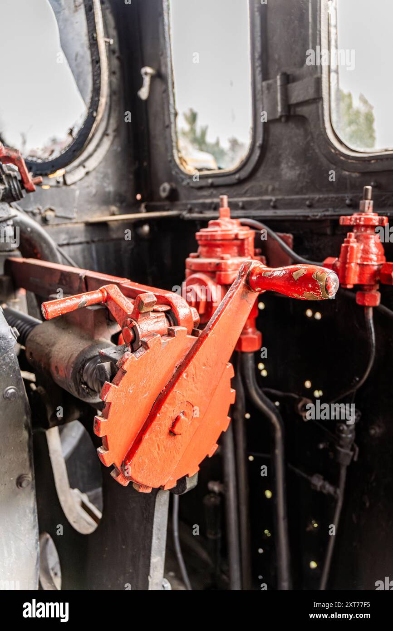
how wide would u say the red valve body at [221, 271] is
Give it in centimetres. roughly 16.4 cm
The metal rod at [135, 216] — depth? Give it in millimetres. roughly 1866 mm
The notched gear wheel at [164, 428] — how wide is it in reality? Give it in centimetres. roughly 23.7 cm
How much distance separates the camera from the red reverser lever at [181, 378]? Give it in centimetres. roughly 92.0 cm
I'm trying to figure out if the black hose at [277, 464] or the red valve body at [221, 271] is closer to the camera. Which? the red valve body
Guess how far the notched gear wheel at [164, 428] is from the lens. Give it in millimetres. roughly 925 mm
